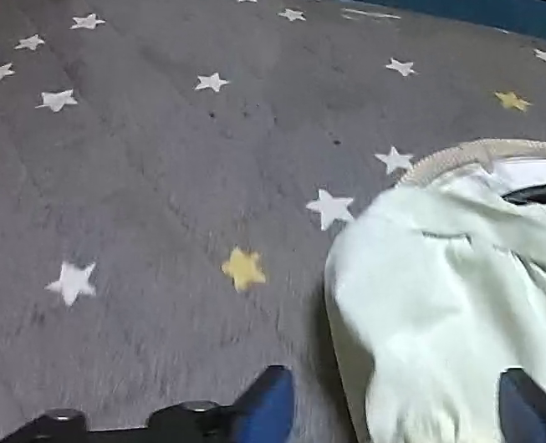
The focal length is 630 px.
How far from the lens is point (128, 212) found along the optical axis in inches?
12.36

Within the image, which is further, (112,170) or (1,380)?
(112,170)

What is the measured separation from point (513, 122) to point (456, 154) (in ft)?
0.244

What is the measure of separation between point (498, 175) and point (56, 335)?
0.263 metres

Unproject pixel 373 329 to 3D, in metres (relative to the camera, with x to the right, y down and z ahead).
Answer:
(0.034, 0.037, 0.208)

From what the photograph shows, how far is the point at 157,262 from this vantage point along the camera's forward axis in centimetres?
28.9

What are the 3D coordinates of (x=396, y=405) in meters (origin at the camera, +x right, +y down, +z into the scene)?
(0.038, 0.059, 0.188)

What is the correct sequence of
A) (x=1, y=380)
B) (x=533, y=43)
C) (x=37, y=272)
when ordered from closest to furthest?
(x=1, y=380), (x=37, y=272), (x=533, y=43)

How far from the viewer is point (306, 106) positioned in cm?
40.1

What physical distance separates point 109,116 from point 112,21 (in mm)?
148

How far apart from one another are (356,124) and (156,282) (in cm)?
17.5

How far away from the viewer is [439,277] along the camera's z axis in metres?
0.231

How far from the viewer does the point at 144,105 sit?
39.0 centimetres

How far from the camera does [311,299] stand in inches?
10.91

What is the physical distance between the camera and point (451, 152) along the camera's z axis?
369 mm

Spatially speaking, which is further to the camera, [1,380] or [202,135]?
[202,135]

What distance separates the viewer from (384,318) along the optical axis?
8.36 inches

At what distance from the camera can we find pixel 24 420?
0.729 feet

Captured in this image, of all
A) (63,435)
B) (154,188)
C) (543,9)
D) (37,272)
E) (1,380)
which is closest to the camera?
(63,435)

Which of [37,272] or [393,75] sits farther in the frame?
[393,75]

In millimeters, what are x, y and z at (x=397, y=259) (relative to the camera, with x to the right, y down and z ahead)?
(48, 15, 234)

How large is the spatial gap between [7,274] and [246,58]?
0.246m

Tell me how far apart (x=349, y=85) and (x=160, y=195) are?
17.1 centimetres
